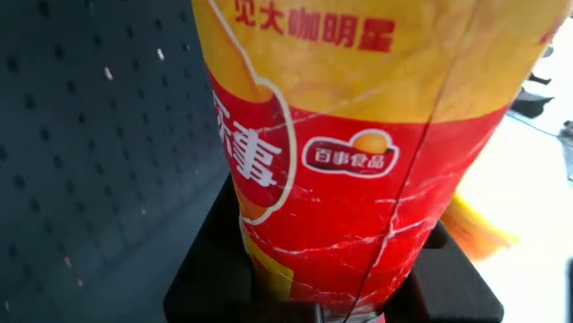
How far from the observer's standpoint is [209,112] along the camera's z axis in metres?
0.35

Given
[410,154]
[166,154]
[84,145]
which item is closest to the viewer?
[410,154]

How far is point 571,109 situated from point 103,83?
8.317ft

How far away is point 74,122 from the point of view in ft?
0.74

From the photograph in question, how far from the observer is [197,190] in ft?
1.28

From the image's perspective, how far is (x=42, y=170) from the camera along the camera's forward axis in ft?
0.72

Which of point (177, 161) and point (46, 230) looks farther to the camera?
point (177, 161)

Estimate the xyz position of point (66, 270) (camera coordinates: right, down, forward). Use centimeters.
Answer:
(-18.8, 9.3, 27.2)

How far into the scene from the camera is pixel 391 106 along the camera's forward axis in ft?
0.14

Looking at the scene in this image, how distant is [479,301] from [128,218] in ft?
1.02

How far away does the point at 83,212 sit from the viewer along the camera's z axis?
26.4cm

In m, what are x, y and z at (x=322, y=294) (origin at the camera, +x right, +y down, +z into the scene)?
(0.008, 0.030, 0.071)

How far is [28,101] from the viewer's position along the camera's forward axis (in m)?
0.19

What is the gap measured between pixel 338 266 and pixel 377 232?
12 millimetres

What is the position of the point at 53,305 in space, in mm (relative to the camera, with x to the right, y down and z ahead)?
(-200, 124, 274)

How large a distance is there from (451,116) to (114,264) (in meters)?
0.35

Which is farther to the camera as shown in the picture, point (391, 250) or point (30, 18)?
point (30, 18)

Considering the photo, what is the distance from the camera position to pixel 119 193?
28.8 centimetres

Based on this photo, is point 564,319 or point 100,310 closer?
point 100,310

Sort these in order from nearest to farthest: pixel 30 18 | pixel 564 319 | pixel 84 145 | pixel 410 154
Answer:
pixel 410 154 → pixel 30 18 → pixel 84 145 → pixel 564 319

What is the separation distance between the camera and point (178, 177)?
1.146 ft

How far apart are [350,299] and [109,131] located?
0.796ft
